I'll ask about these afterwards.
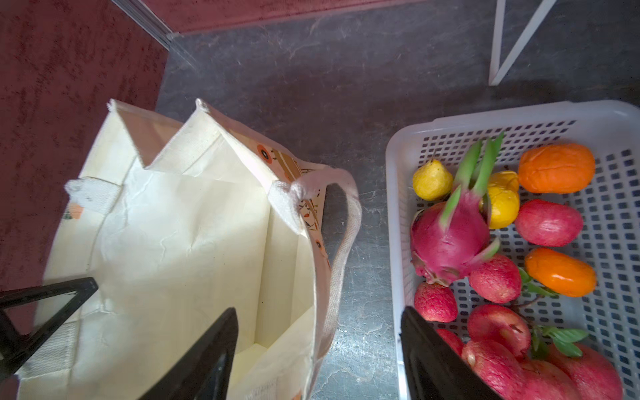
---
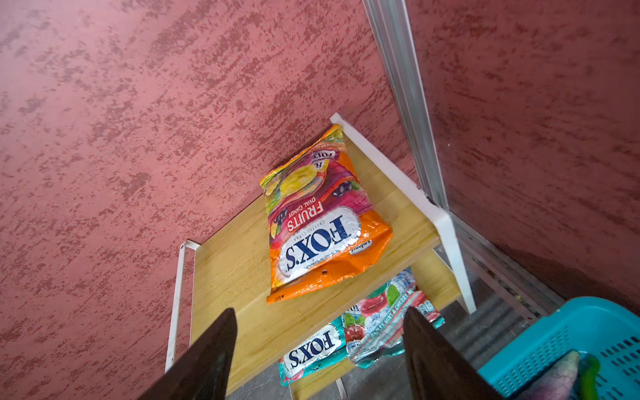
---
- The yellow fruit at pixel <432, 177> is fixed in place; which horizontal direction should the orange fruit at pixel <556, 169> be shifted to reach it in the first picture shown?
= left
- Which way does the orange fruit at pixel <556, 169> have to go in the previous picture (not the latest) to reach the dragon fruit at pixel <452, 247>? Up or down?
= down
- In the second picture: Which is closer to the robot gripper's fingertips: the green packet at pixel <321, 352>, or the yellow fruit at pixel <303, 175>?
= yellow fruit
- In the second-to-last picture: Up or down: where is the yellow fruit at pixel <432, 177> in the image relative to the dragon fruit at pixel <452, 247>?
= up
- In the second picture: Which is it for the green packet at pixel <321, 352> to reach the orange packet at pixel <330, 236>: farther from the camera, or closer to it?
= closer
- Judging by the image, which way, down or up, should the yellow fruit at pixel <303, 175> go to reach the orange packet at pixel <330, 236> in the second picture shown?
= down
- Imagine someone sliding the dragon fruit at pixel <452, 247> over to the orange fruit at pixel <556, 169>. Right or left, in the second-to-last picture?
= right
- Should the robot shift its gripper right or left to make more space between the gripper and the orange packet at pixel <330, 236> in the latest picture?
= left
